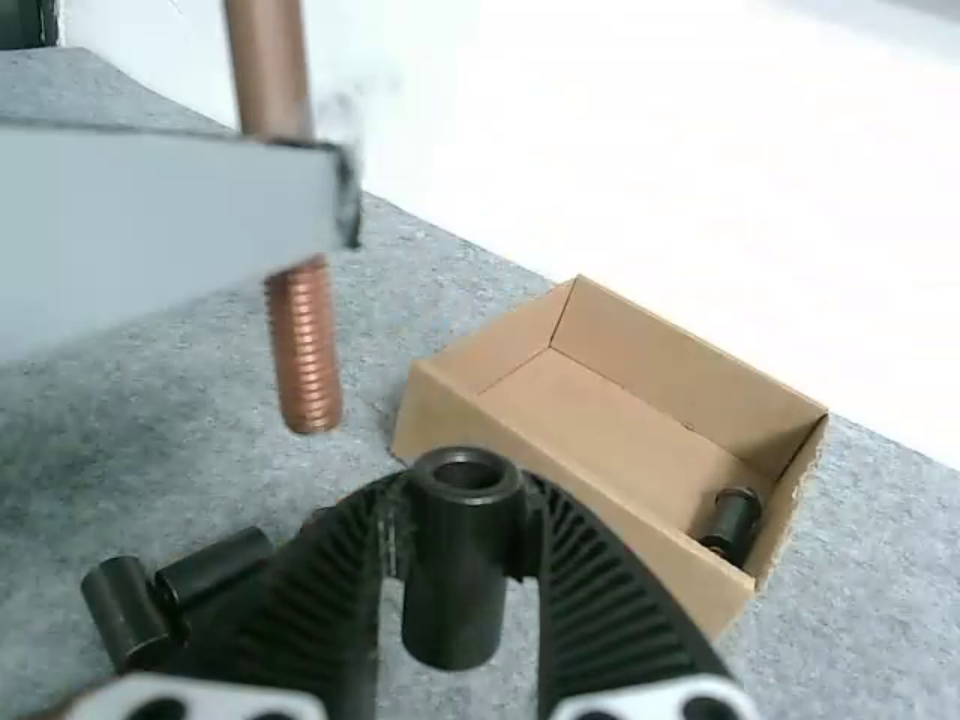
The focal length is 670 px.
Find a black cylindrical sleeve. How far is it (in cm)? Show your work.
Location: (455, 530)
Edge pixels: (458, 670), (467, 449)
Size in the image = sqrt((467 - 458)^2 + (670 - 449)^2) = 221 px
True size: about 3.9 cm
Depth = focal length * true size / size in the image = 670 * 3.9 / 221 = 11.8 cm
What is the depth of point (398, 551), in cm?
11.0
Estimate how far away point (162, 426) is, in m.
0.279
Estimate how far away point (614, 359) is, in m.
0.386
